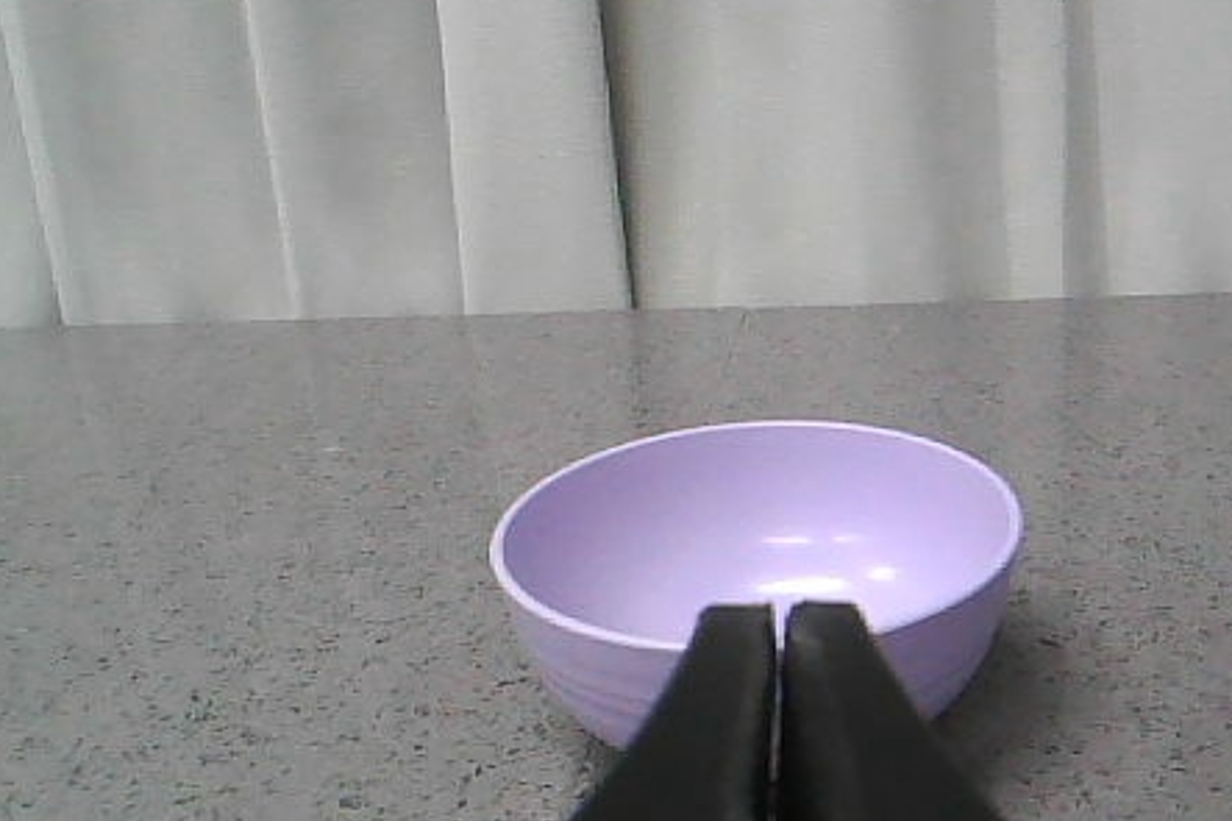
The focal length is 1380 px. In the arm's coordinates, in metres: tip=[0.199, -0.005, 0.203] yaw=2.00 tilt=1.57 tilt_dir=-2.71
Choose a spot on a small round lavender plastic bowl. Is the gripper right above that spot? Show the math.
Small round lavender plastic bowl: pixel (652, 530)
Going straight down, the gripper lands: below the picture
Offset right in the picture ≈ -0.038 m
Offset up in the picture ≈ 0.255 m
Picture right, in the arm's axes = (cos(yaw), sin(yaw)) = (cos(2.00), sin(2.00)) = (-0.416, 0.909)
Picture up, in the arm's axes = (-sin(yaw), cos(yaw)) = (-0.909, -0.416)
Move = offset right · picture right + offset up · picture up = -0.038 · (-0.416, 0.909) + 0.255 · (-0.909, -0.416) = (-0.216, -0.141) m
Target = tip + move = (0.199, -0.005) + (-0.216, -0.141) = (-0.017, -0.146) m
Distance to move = √((-0.216)² + (-0.141)²) = 0.258 m
Lined up (within 0.02 m)? 0.258 ≥ 0.02, so no
